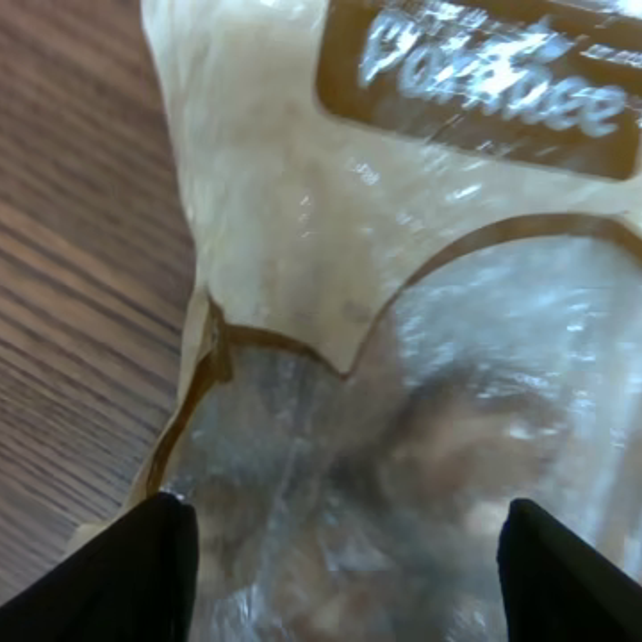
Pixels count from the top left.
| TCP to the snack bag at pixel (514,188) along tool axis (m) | 0.066 |
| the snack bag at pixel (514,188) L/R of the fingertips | right |
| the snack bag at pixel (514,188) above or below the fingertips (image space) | above |
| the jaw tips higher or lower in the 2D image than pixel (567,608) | higher |
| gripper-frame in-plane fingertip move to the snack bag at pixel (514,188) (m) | right: 0.042, up: 0.041 |
